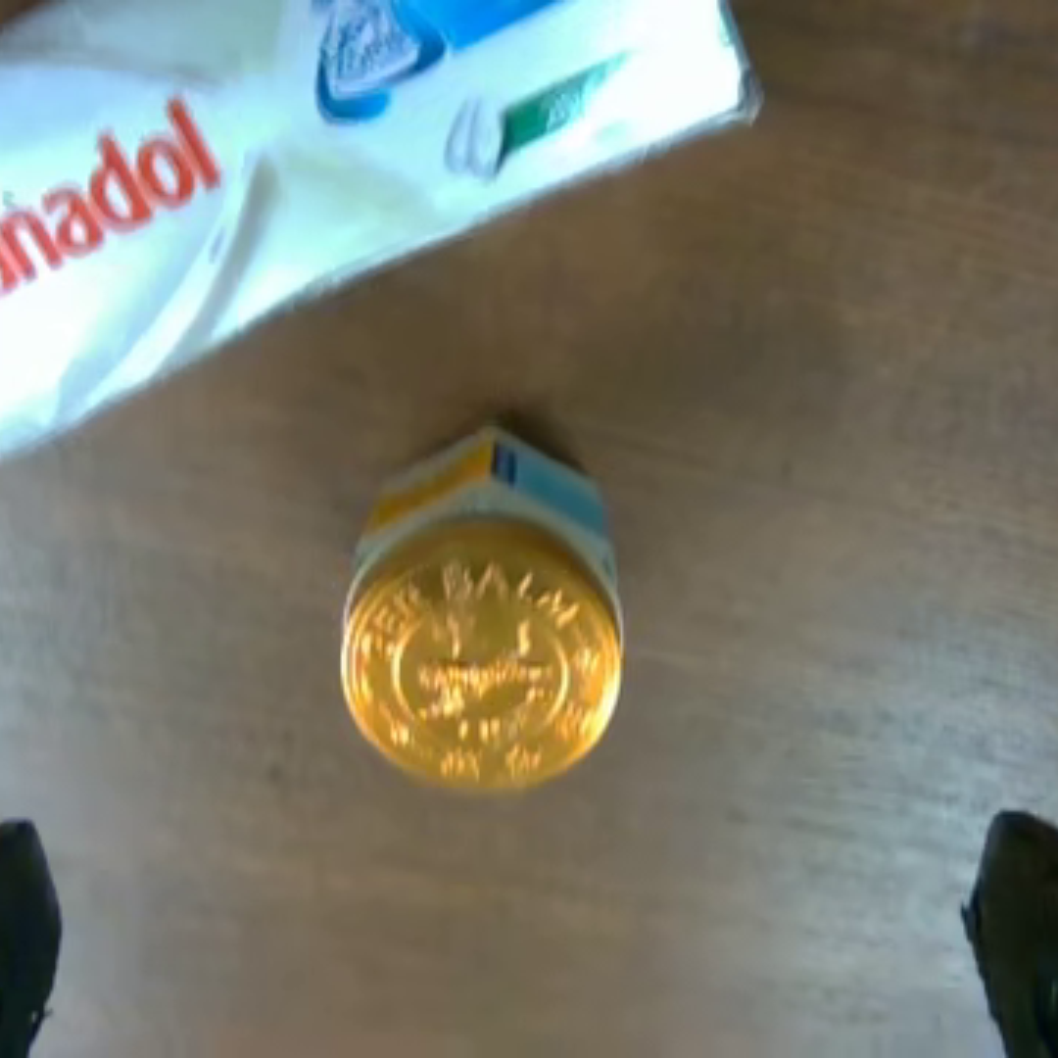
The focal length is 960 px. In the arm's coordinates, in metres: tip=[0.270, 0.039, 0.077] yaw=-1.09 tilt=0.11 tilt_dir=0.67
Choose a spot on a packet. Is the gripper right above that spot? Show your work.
Packet: at (163, 163)
Where the gripper would land: (523, 687)
Error right in the picture: about -0.048 m
Error up in the picture: about 0.067 m
Picture right, in the arm's axes = (cos(yaw), sin(yaw)) = (cos(-1.09), sin(-1.09)) = (0.462, -0.887)
Picture up, in the arm's axes = (-sin(yaw), cos(yaw)) = (0.887, 0.462)
Move = error right * picture right + error up * picture up = -0.048 * (0.462, -0.887) + 0.067 * (0.887, 0.462) = (0.037, 0.074) m
Goal = tip + move = (0.270, 0.039) + (0.037, 0.074) = (0.307, 0.113) m
Distance to move = sqrt(0.037^2 + 0.074^2) = 0.083 m
Lined up (within 0.02 m)? 0.083 >= 0.02, so no
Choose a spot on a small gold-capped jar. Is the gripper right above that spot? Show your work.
Small gold-capped jar: at (483, 633)
Where the gripper would land: (523, 687)
Error right in the picture: about -0.006 m
Error up in the picture: about 0.009 m
Picture right, in the arm's axes = (cos(yaw), sin(yaw)) = (cos(-1.09), sin(-1.09)) = (0.462, -0.887)
Picture up, in the arm's axes = (-sin(yaw), cos(yaw)) = (0.887, 0.462)
Move = error right * picture right + error up * picture up = -0.006 * (0.462, -0.887) + 0.009 * (0.887, 0.462) = (0.005, 0.009) m
Goal = tip + move = (0.270, 0.039) + (0.005, 0.009) = (0.275, 0.048) m
Distance to move = sqrt(0.005^2 + 0.009^2) = 0.010 m
Lined up (within 0.02 m)? 0.010 < 0.02, so yes
